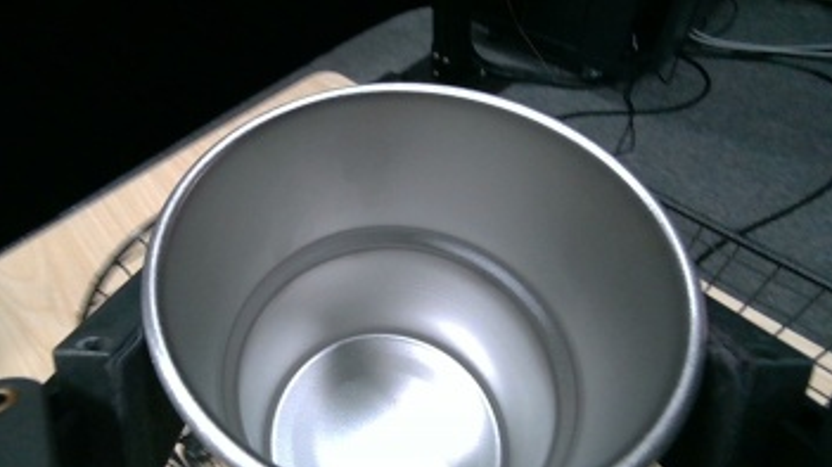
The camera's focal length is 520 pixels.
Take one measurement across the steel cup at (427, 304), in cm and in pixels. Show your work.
Actual span: about 6.7 cm
Edges: (143, 304), (702, 304)
Apparent span = 702 - 143 = 559 px
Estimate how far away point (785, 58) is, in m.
1.562
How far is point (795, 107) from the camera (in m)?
1.420
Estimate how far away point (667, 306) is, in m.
0.066
